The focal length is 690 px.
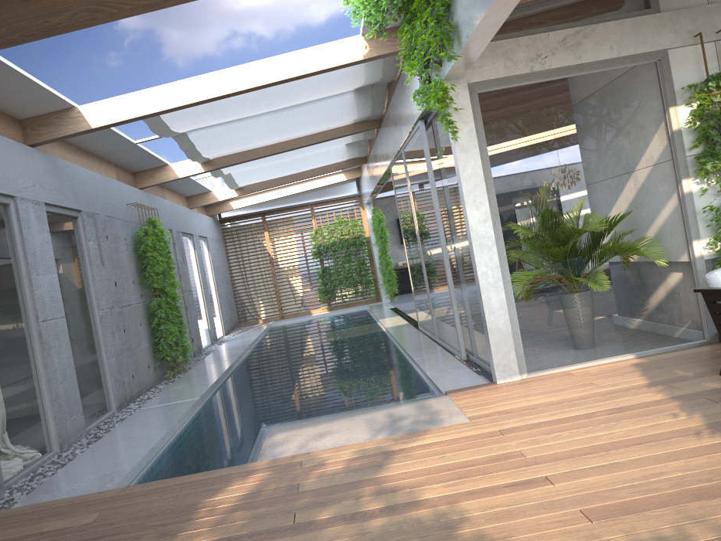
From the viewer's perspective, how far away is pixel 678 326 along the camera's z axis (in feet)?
20.3

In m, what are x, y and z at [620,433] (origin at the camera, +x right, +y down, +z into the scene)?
(1.55, 0.98, 4.12)

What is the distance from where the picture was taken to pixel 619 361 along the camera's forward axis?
6.11m

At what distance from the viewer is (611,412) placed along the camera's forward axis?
15.1 ft

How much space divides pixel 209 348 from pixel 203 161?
4.58 m

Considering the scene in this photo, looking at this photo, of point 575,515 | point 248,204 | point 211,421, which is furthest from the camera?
point 248,204

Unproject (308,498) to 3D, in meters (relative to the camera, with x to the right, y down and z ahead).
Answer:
(-0.30, 1.31, 3.95)

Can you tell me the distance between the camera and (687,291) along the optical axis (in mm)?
6198

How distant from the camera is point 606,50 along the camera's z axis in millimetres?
6084

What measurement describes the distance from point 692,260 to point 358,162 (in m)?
10.3

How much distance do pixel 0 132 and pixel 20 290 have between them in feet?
5.18

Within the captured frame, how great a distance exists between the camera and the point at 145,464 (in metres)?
5.78

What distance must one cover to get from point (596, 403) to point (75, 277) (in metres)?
5.80

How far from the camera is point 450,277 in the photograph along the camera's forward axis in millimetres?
7646

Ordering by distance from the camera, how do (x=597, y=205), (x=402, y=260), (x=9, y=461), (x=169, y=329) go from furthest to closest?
(x=402, y=260), (x=169, y=329), (x=597, y=205), (x=9, y=461)

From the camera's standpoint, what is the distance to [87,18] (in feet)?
15.0

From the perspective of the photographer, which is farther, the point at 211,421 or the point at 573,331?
the point at 211,421

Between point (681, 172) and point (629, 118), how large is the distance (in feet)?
2.18

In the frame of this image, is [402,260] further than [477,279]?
Yes

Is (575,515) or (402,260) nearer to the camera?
(575,515)

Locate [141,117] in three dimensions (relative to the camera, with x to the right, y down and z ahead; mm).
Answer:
(-2314, -1623, 7203)

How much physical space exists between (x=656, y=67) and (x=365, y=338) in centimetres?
702

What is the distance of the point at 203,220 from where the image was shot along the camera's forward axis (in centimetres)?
1668
